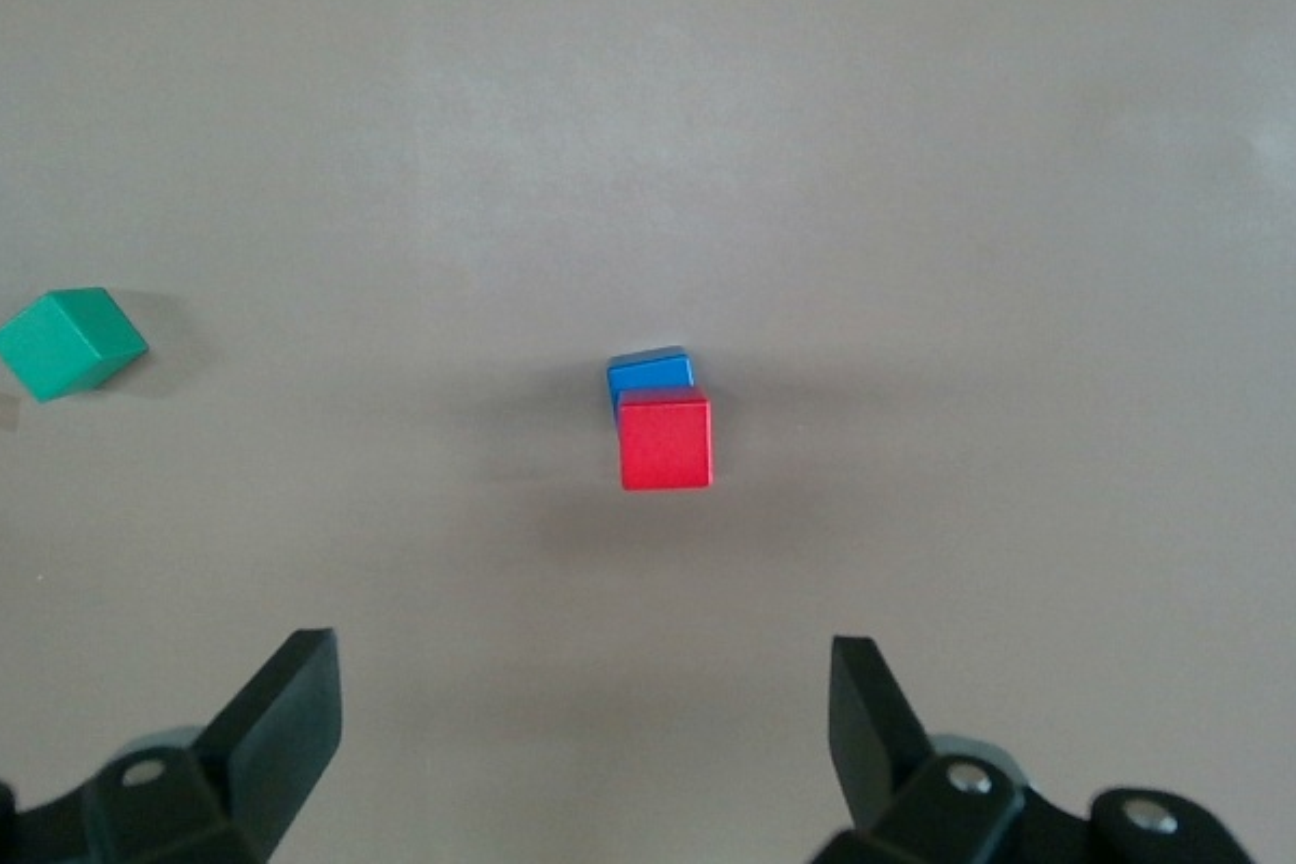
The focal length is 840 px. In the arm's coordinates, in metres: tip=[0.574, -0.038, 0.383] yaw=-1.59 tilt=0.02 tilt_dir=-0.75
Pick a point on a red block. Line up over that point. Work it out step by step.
Red block: at (664, 422)
Spot straight below the gripper: (614, 394)
Gap right in the picture ≈ 0.027 m
Gap up in the picture ≈ -0.007 m
Picture right, in the arm's axes = (cos(yaw), sin(yaw)) = (cos(-1.59), sin(-1.59)) = (-0.019, -1.000)
Picture up, in the arm's axes = (-sin(yaw), cos(yaw)) = (1.000, -0.019)
Move = gap right × picture right + gap up × picture up = 0.027 × (-0.019, -1.000) + (-0.007) × (1.000, -0.019) = (-0.008, -0.027) m
New position = tip + move = (0.574, -0.038) + (-0.008, -0.027) = (0.566, -0.065) m
Distance to move = √((-0.008)² + (-0.027)²) = 0.028 m
Lined up before moving (within 0.02 m)? 0.028 ≥ 0.02, so no
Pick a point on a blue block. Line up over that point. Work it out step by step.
Blue block: at (657, 368)
Spot straight below the gripper: (614, 394)
Gap right in the picture ≈ 0.026 m
Gap up in the picture ≈ 0.015 m
Picture right, in the arm's axes = (cos(yaw), sin(yaw)) = (cos(-1.59), sin(-1.59)) = (-0.019, -1.000)
Picture up, in the arm's axes = (-sin(yaw), cos(yaw)) = (1.000, -0.019)
Move = gap right × picture right + gap up × picture up = 0.026 × (-0.019, -1.000) + 0.015 × (1.000, -0.019) = (0.015, -0.026) m
New position = tip + move = (0.574, -0.038) + (0.015, -0.026) = (0.589, -0.064) m
Distance to move = √(0.015² + (-0.026)²) = 0.030 m
Lined up before moving (within 0.02 m)? 0.030 ≥ 0.02, so no
